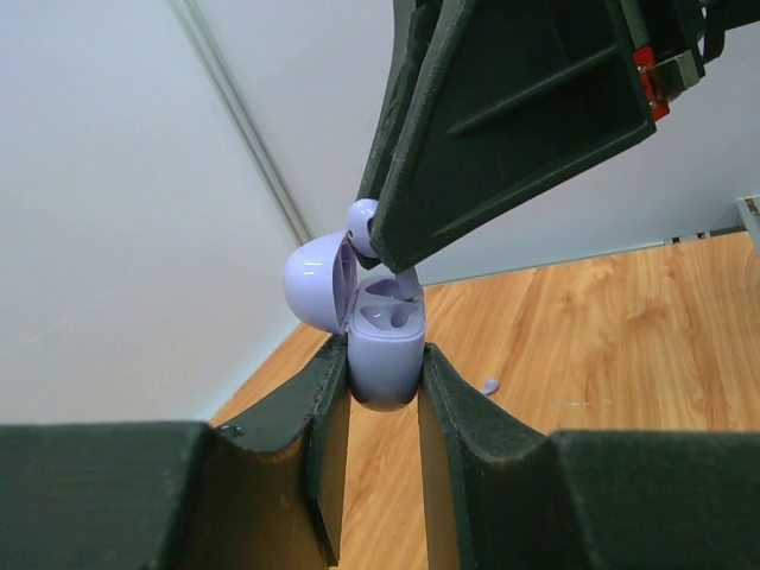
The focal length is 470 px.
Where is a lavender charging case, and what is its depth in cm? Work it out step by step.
Location: (386, 323)
Edges: (312, 241), (417, 386)
Span in the image = sqrt((417 - 312)^2 + (386 - 241)^2) = 179 px
Real span ≈ 4.8 cm
Depth = focal length * real span / span in the image = 470 * 4.8 / 179 = 12.6 cm
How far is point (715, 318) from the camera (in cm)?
45.6
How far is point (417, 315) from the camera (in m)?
0.122
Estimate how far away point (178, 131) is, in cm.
76.9
